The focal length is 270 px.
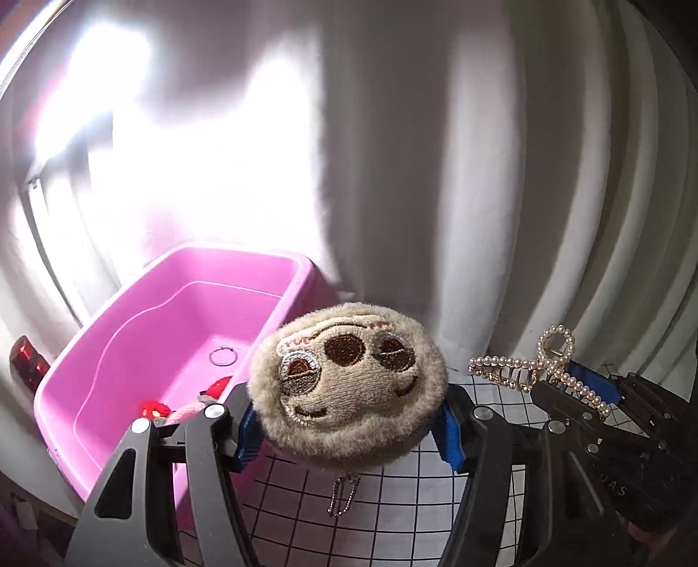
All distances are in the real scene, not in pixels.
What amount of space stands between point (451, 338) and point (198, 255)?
1.253ft

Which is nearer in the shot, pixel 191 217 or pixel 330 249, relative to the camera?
pixel 330 249

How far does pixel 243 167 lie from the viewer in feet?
0.921

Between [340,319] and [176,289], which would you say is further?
[176,289]

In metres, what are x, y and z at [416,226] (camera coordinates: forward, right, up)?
(0.319, 0.083, 0.085)

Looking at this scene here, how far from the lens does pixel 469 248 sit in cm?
26.8

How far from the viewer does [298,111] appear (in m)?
0.186

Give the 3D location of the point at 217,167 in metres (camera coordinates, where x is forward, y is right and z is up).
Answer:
(0.297, -0.176, 0.170)

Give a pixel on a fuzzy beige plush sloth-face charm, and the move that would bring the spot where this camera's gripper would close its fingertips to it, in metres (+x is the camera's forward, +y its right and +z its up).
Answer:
(347, 384), offset (-0.051, 0.000, 0.007)

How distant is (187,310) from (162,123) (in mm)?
291

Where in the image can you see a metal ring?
(224, 356)

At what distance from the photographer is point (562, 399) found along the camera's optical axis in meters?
0.116

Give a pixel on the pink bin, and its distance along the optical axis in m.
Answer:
[175, 332], 0.359 m

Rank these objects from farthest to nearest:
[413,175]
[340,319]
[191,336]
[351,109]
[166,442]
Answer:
[191,336], [413,175], [351,109], [340,319], [166,442]

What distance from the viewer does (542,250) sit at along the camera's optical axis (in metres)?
0.280

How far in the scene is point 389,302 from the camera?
408 millimetres

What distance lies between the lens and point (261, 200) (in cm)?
28.4

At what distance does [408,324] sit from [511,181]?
20.0 centimetres

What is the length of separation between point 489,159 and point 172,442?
29.1cm

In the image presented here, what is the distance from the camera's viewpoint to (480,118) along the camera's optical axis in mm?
187
